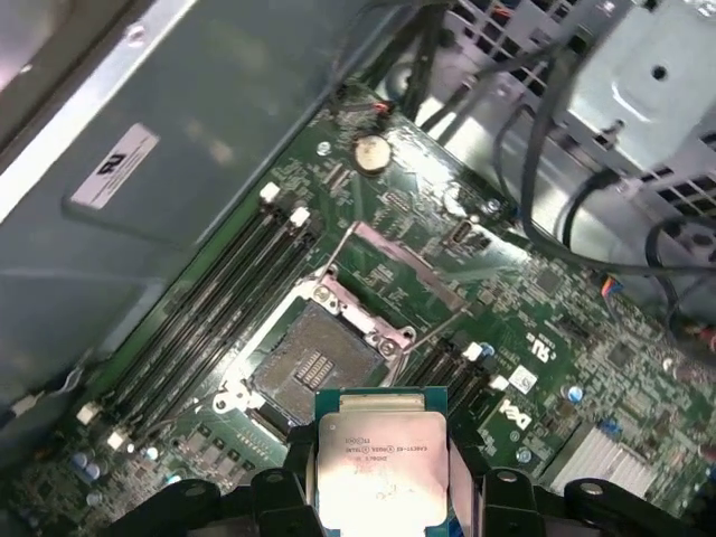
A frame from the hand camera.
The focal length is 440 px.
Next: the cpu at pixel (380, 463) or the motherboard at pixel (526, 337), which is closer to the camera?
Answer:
the cpu
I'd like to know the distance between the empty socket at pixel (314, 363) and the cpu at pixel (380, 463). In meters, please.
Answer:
0.108 m
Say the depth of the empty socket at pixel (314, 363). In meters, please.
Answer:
0.243 m
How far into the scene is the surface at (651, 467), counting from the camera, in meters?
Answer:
0.248 m
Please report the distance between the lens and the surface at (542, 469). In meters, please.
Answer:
0.247 m
